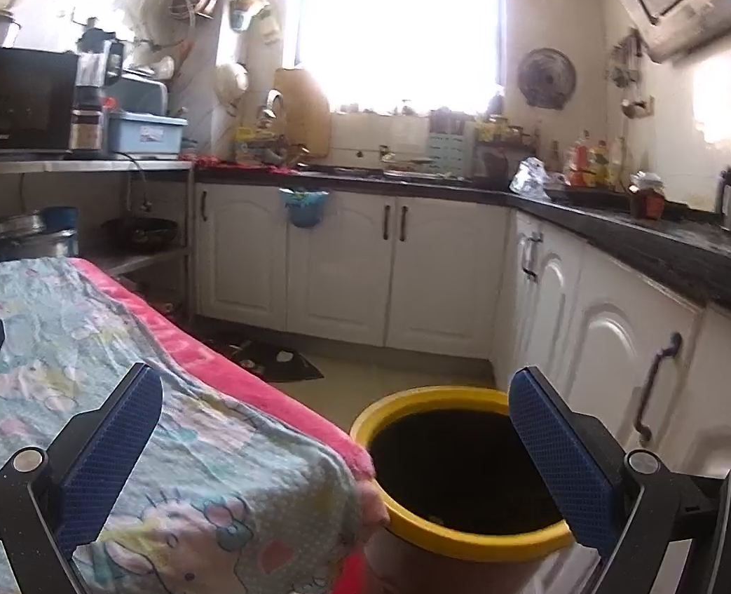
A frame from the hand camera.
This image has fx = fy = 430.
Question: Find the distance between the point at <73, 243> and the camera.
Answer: In camera coordinates, the point at <73, 243> has a depth of 45.8 inches.

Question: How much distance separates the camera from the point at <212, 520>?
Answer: Measured from the camera, the point at <212, 520> is 9.0 inches away.

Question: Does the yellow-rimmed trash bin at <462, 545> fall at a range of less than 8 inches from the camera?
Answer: nope

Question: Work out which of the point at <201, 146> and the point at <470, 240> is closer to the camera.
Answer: Between the point at <470, 240> and the point at <201, 146>, the nearer to the camera turns out to be the point at <470, 240>.

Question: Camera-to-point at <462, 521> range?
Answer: In camera coordinates, the point at <462, 521> has a depth of 21.0 inches.

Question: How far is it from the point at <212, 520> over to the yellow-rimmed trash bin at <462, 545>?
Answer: Measured in 3D, the distance from the point at <212, 520> to the yellow-rimmed trash bin at <462, 545> is 7.3 inches.

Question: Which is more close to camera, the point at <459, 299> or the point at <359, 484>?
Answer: The point at <459, 299> and the point at <359, 484> differ in depth, and the closer of them is the point at <359, 484>.

